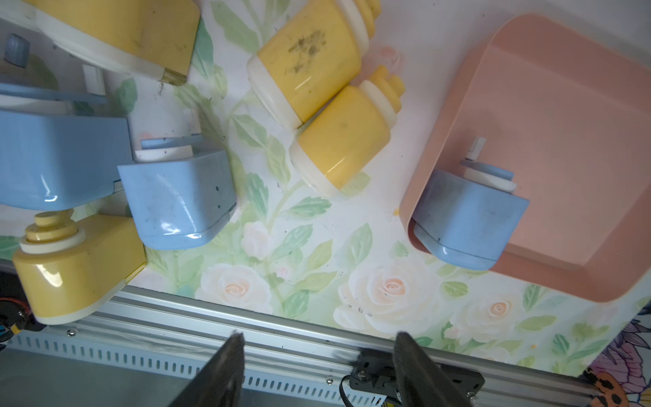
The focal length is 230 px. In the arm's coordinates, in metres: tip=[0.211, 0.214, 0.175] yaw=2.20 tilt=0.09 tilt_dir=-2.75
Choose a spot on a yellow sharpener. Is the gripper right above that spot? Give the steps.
Yellow sharpener: at (75, 260)
Spot straight below the gripper: (318, 202)
Error right in the picture ≈ -0.196 m
Error up in the picture ≈ -0.021 m
Picture right, in the arm's axes = (cos(yaw), sin(yaw)) = (cos(2.20), sin(2.20)) = (-0.589, 0.808)
Picture up, in the arm's axes = (-sin(yaw), cos(yaw)) = (-0.808, -0.589)
Move = error right × picture right + error up × picture up = -0.196 × (-0.589, 0.808) + (-0.021) × (-0.808, -0.589) = (0.132, -0.146) m
Target = tip + move = (0.211, 0.214) + (0.132, -0.146) = (0.343, 0.068) m
Distance to move = √(0.132² + (-0.146)²) = 0.197 m
Lined up (within 0.02 m)? 0.197 ≥ 0.02, so no
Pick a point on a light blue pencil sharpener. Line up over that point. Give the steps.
Light blue pencil sharpener: at (469, 212)
Spot straight below the gripper: (318, 202)
Error right in the picture ≈ 0.110 m
Error up in the picture ≈ 0.020 m (measured in the arm's xy plane; from this camera angle, the point appears below the landing spot)
Picture right, in the arm's axes = (cos(yaw), sin(yaw)) = (cos(2.20), sin(2.20)) = (-0.589, 0.808)
Picture up, in the arm's axes = (-sin(yaw), cos(yaw)) = (-0.808, -0.589)
Move = error right × picture right + error up × picture up = 0.110 × (-0.589, 0.808) + 0.020 × (-0.808, -0.589) = (-0.081, 0.077) m
Target = tip + move = (0.211, 0.214) + (-0.081, 0.077) = (0.130, 0.291) m
Distance to move = √((-0.081)² + 0.077²) = 0.112 m
Lined up before the move (within 0.02 m)? 0.112 ≥ 0.02, so no
